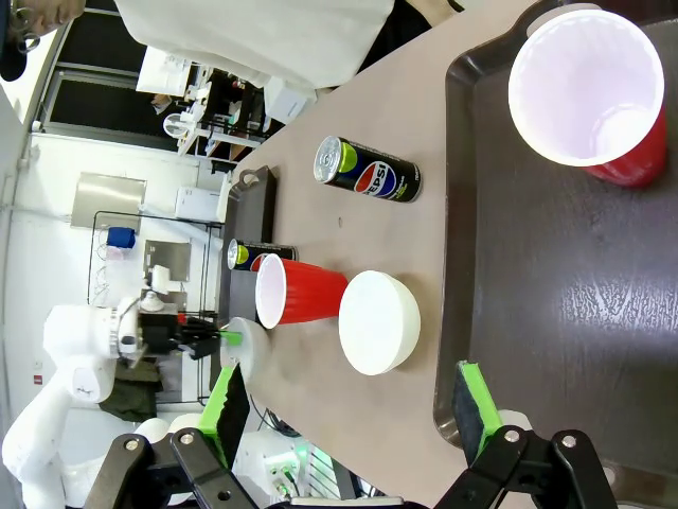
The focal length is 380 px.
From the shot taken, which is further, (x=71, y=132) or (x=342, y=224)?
(x=71, y=132)

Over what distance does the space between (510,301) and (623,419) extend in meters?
0.14

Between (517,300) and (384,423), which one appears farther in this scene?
(384,423)

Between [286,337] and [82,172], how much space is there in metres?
4.74

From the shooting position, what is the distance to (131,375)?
12.525 feet

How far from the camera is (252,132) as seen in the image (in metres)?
3.18

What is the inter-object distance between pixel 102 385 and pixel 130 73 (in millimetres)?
5108

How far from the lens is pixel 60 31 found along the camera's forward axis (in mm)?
3271

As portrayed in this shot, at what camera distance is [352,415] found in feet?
1.65

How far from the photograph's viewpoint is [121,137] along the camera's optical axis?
421.4 cm

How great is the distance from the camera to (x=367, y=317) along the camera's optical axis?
1.394 ft

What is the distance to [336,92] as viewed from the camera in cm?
61.0

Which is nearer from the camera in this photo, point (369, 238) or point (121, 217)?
point (369, 238)

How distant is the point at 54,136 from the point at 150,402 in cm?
358.4

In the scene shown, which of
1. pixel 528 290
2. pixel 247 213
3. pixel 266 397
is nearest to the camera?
pixel 528 290

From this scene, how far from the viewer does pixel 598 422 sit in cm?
23.0

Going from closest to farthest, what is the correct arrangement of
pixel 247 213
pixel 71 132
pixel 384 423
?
1. pixel 384 423
2. pixel 247 213
3. pixel 71 132

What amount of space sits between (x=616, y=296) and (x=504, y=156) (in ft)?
0.54

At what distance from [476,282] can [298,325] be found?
37.6 cm

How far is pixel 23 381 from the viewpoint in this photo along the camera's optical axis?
3313 millimetres

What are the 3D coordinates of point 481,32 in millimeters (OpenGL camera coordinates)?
(149, 252, -349)

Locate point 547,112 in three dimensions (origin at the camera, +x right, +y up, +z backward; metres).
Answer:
(0.129, 0.095, -0.208)

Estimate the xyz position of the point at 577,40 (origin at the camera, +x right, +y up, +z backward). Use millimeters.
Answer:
(141, 135, -175)
